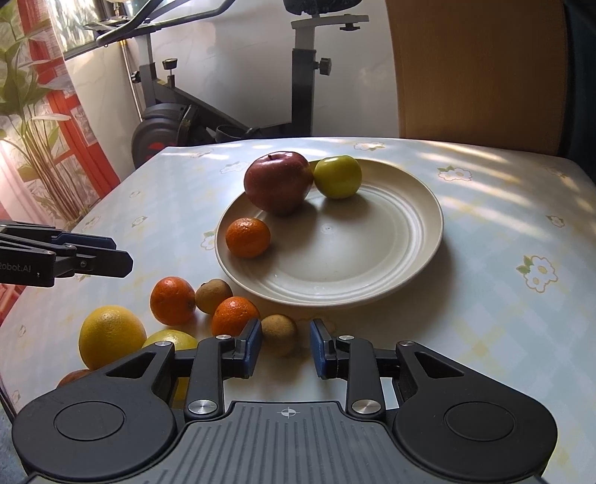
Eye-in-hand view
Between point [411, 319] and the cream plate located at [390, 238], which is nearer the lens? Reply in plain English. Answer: Should be point [411, 319].
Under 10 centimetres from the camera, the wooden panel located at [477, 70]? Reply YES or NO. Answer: NO
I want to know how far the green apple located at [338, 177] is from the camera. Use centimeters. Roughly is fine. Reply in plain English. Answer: Around 26 centimetres.
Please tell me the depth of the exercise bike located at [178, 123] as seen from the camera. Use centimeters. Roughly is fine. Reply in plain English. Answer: Its depth is about 87 centimetres.
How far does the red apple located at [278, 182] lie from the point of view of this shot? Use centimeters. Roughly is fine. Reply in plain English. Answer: Maybe 24 centimetres.
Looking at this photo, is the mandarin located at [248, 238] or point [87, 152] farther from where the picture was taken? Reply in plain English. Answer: Looks like point [87, 152].
